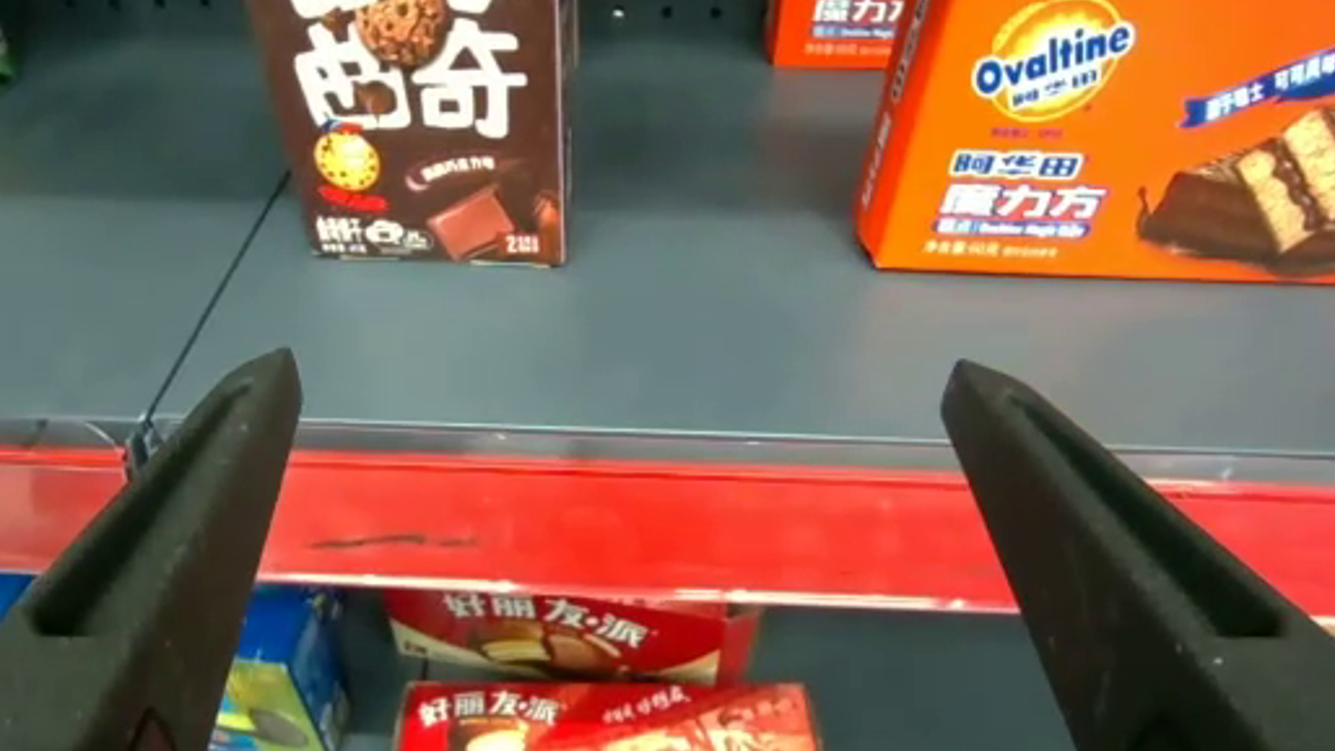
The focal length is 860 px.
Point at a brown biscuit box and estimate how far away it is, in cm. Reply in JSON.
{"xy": [411, 29], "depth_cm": 26.3}
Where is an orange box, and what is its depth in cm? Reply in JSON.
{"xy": [1138, 131], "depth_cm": 24.8}
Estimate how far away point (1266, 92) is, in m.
0.238
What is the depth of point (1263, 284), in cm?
27.9
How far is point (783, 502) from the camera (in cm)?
22.8
